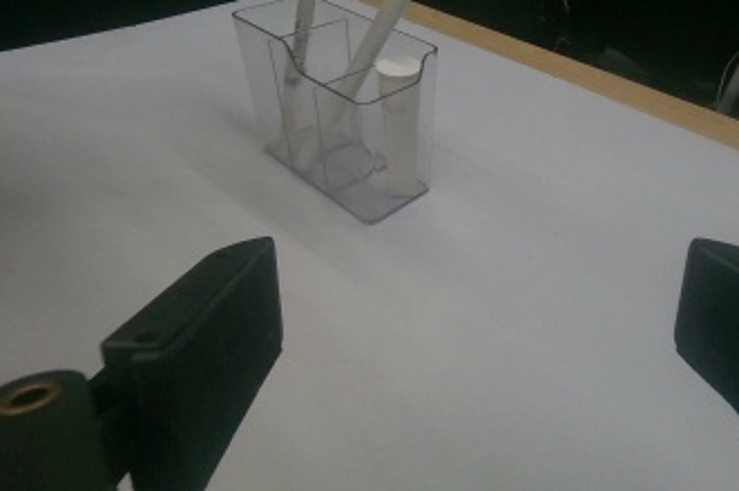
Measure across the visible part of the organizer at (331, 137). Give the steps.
True size ≈ 12.4 cm
Opposite edges: (325, 192), (337, 7)
Size in pixels = √((337 − 325)² + (192 − 7)²) = 185 px
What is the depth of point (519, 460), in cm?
20.7
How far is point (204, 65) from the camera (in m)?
0.48
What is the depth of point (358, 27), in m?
0.32
